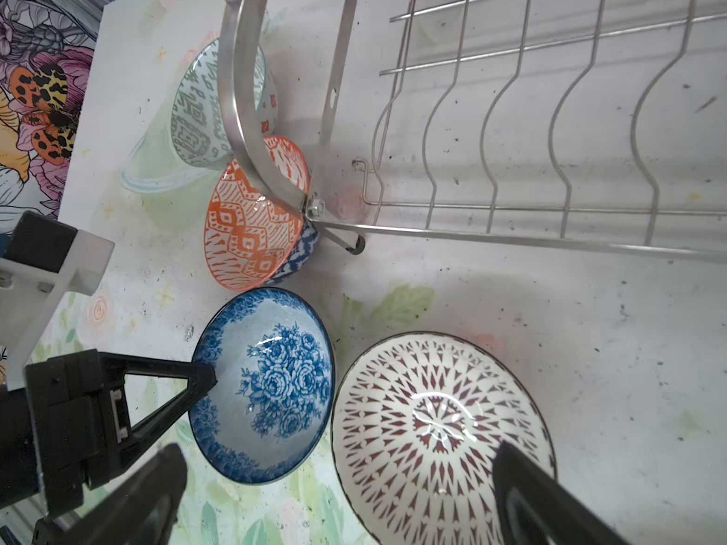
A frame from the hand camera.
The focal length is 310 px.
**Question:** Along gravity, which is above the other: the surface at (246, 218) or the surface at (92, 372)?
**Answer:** The surface at (92, 372) is higher.

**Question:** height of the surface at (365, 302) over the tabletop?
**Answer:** It's 0 centimetres up.

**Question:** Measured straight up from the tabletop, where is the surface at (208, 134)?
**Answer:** Its height is 3 centimetres.

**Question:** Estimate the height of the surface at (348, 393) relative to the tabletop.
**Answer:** Its height is 6 centimetres.

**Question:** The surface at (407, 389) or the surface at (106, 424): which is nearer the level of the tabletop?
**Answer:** It's the surface at (407, 389).

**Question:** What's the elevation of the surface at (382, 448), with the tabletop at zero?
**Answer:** It's 3 centimetres up.

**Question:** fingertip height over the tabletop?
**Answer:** The tips are 15 centimetres up.

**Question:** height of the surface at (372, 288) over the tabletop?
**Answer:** It's 0 centimetres up.

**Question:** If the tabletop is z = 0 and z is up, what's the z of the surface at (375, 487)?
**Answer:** It's 5 centimetres up.

